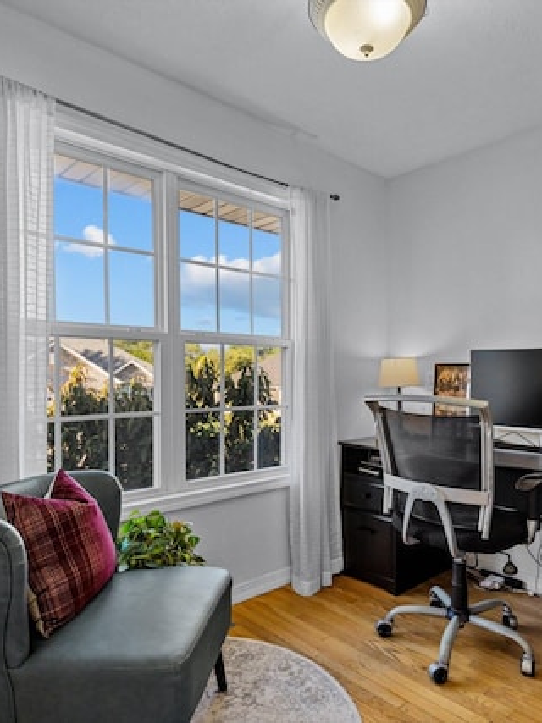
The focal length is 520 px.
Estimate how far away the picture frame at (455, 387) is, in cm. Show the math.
Edge pixels: (451, 363), (451, 415)
Actual span ≈ 32.9 cm
Span in pixels = 415 - 363 = 52 px
Depth = focal length * actual span / span in pixels = 520 * 32.9 / 52 = 329.0 cm
